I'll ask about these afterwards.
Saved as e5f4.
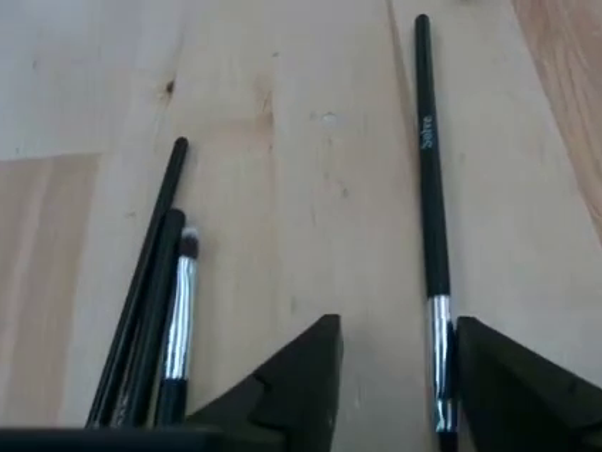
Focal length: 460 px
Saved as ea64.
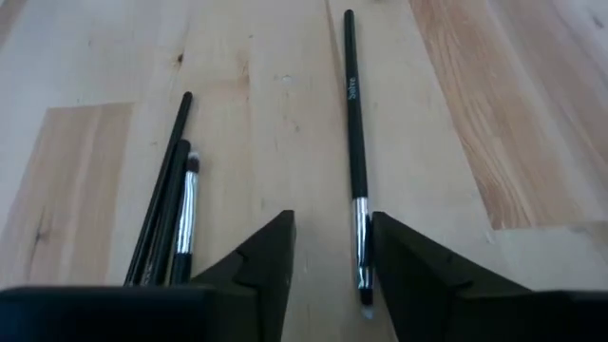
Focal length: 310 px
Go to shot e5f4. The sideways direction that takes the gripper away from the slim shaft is right.
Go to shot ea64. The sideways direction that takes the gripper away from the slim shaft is right.
